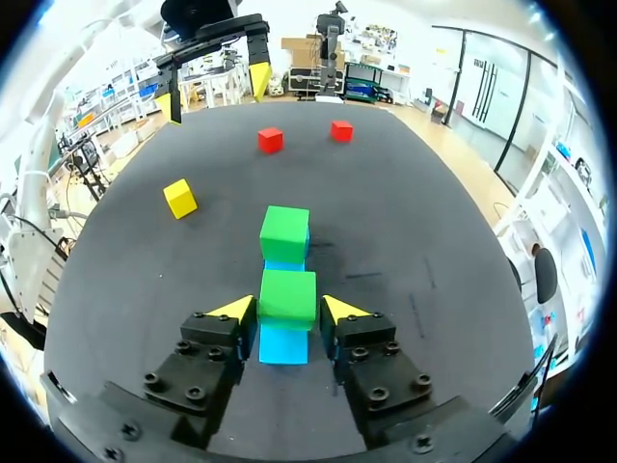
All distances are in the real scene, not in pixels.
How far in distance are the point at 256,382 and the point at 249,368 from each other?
0.01 metres

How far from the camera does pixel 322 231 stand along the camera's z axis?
0.687ft

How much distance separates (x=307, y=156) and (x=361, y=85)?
409.1cm

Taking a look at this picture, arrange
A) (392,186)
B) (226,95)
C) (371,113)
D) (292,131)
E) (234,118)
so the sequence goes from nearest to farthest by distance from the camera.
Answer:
(392,186) → (292,131) → (234,118) → (371,113) → (226,95)

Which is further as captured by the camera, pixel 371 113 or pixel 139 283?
pixel 371 113

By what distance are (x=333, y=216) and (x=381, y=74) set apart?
4.59 metres

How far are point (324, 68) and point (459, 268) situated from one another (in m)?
2.58

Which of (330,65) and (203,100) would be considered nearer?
(330,65)

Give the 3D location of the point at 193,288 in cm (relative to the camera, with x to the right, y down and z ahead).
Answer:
(-9.3, 5.9, 16.2)

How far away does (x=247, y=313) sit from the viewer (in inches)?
3.42

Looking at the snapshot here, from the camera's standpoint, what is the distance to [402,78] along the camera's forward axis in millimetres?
3164

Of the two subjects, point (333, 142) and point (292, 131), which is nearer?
point (333, 142)

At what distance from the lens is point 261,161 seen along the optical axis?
294 millimetres

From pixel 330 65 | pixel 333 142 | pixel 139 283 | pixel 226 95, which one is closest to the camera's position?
pixel 139 283

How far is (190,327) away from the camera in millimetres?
61

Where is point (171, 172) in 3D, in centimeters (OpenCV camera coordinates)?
(-20.4, -8.6, 28.3)

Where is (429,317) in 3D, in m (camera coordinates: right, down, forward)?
(0.124, 0.086, 0.143)

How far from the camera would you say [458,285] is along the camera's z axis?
6.37 inches

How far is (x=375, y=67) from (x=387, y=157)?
13.871 feet

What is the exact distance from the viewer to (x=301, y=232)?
0.435 ft

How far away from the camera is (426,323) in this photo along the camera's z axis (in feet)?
0.46

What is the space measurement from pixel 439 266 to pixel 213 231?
0.25m

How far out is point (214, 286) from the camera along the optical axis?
6.52 inches
